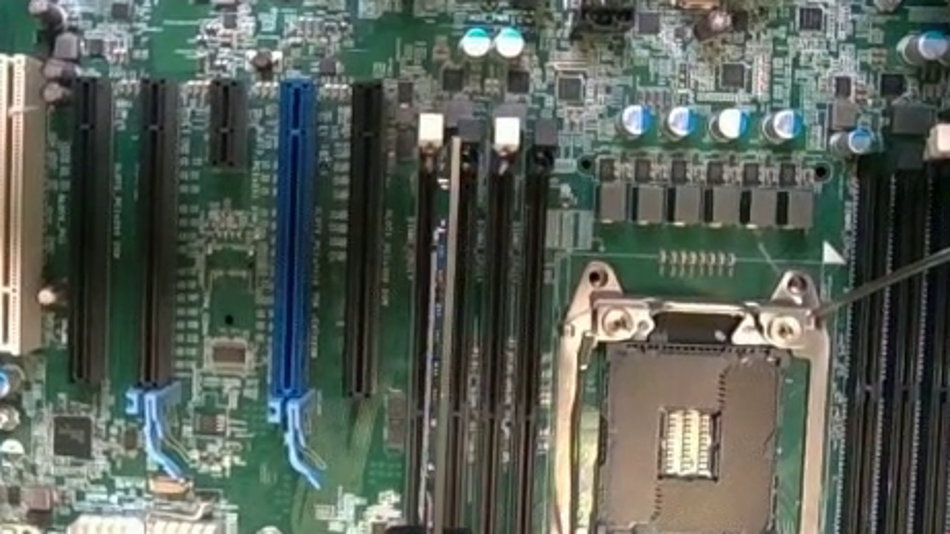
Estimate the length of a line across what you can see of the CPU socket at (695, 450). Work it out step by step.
Actual size ≈ 7.8 cm
Edge pixels: (554, 444), (824, 456)
Size in pixels = √((824 − 554)² + (456 − 444)²) = 270 px
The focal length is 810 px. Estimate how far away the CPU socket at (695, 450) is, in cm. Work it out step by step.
Distance = focal length × actual size ÷ size in pixels = 810 × 7.8 ÷ 270 = 23.4 cm
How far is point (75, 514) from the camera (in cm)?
24.8
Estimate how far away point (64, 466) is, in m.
0.25
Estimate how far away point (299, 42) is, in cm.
23.9
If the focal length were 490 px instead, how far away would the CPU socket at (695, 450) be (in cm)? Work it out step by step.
Distance = focal length × actual size ÷ size in pixels = 490 × 7.8 ÷ 270 = 14.2 cm
